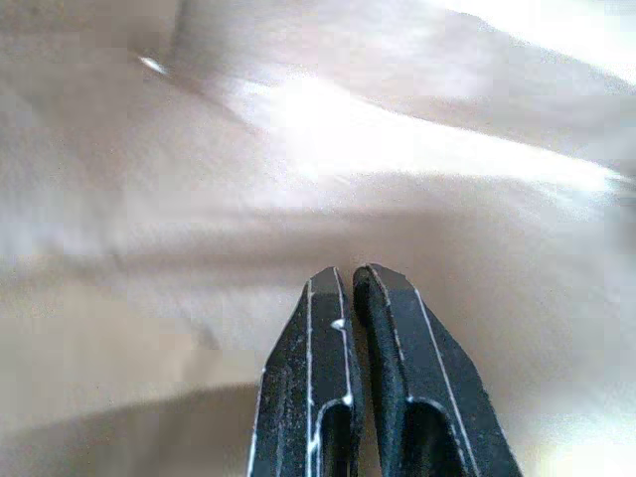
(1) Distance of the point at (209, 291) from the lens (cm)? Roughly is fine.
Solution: Approximately 10 centimetres
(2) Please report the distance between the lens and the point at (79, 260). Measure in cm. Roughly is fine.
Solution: Approximately 9 centimetres
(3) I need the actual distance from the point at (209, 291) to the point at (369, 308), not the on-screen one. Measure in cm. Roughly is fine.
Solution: Approximately 4 centimetres
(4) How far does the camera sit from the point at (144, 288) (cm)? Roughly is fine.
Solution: Approximately 9 centimetres
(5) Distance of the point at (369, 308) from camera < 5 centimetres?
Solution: No
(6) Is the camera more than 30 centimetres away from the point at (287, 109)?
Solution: No
